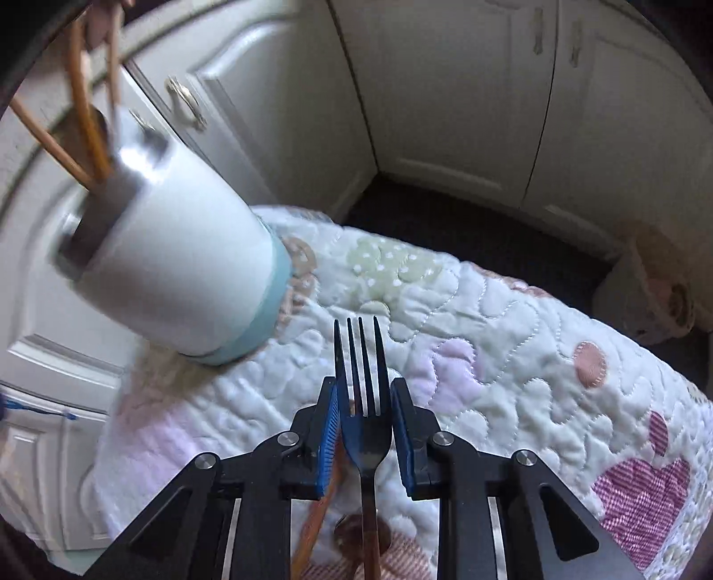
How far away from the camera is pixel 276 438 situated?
79 mm

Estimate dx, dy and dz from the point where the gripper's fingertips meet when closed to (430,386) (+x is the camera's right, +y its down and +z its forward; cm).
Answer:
(3.4, -0.2, 0.1)

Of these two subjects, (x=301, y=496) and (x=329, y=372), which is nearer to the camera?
(x=301, y=496)

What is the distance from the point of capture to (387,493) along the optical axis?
0.12m

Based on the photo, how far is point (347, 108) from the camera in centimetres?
54.1

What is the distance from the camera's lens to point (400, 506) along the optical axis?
112 mm

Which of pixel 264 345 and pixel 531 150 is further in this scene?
pixel 531 150

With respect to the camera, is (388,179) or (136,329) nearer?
(136,329)

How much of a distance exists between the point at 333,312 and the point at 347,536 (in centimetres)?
12.4

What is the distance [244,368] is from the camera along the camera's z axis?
159 millimetres

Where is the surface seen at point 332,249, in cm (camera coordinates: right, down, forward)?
(-1.7, -4.3, 17.4)

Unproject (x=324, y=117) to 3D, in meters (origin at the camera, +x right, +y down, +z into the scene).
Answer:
(-0.077, -0.450, 0.500)

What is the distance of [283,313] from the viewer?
16.6 cm

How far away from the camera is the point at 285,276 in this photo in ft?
0.55

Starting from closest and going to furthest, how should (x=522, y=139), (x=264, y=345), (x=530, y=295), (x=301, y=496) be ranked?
1. (x=301, y=496)
2. (x=530, y=295)
3. (x=264, y=345)
4. (x=522, y=139)

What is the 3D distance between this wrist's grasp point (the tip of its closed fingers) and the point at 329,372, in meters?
0.02

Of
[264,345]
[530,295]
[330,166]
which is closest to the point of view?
[530,295]

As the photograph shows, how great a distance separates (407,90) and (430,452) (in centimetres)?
70.8

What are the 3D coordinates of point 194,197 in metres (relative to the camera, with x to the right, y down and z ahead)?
(-0.069, -0.050, 0.093)

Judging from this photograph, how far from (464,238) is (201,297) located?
73.7 cm

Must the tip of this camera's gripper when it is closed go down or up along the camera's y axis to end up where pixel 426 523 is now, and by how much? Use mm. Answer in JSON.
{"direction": "down", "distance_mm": 67}

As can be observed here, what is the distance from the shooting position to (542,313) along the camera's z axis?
0.413 ft

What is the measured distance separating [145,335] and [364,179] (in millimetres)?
795

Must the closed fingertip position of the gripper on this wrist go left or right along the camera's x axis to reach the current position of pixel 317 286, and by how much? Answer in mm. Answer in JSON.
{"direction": "left", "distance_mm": 27}

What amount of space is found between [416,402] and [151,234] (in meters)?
0.14

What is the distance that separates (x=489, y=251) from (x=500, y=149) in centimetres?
28.4

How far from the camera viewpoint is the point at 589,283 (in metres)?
0.58
